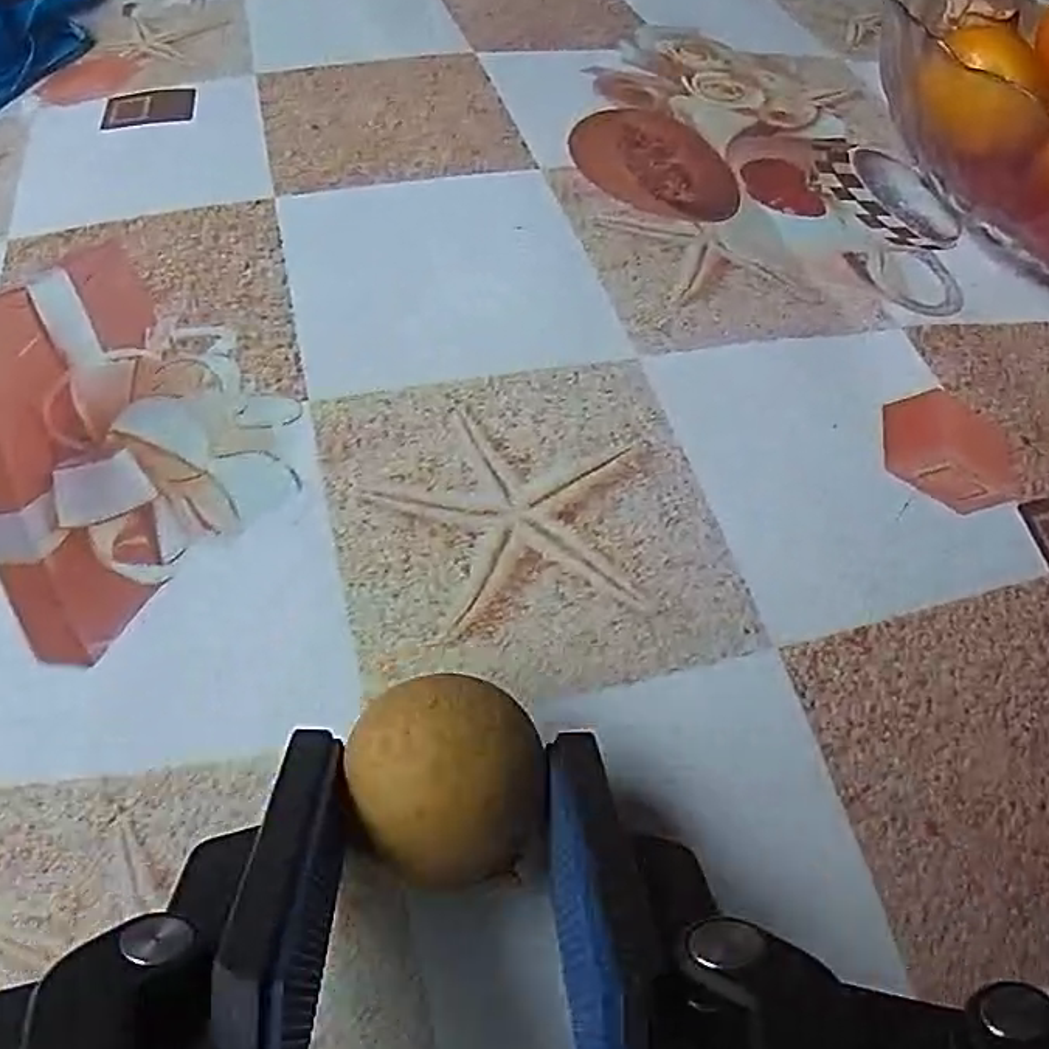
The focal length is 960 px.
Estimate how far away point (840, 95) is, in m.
0.259
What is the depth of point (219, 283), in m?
0.191
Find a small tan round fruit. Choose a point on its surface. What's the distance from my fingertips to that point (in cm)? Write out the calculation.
Where the fingertips would meet: pixel (443, 767), depth: about 13.1 cm
Small tan round fruit: pixel (447, 768), depth: about 10.8 cm
Ahead = object depth - fingertip depth = 10.8 - 13.1 = -2.3 cm
Right of the fingertips: about 0.0 cm
Down from the fingertips: about -0.6 cm
Total distance = sqrt(ahead^2 + right^2 + down^2) = sqrt((-2.3)^2 + 0.0^2 + (-0.6)^2) = 2.4 cm
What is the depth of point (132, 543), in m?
0.152
